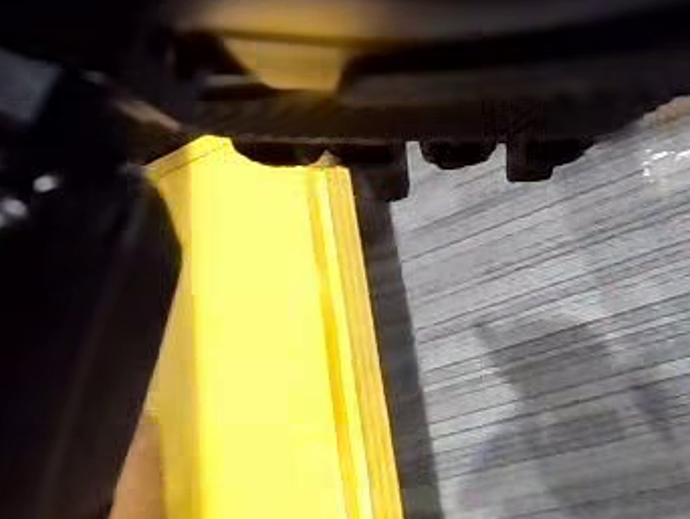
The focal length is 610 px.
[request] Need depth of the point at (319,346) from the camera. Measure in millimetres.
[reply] 479 mm
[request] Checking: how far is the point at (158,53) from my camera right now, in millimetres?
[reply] 58 mm
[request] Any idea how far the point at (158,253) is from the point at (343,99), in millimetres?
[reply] 26 mm
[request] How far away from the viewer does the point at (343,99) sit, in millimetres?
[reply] 66 mm
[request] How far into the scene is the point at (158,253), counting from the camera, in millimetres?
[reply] 66 mm
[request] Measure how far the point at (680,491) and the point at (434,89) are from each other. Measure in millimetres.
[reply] 552 mm
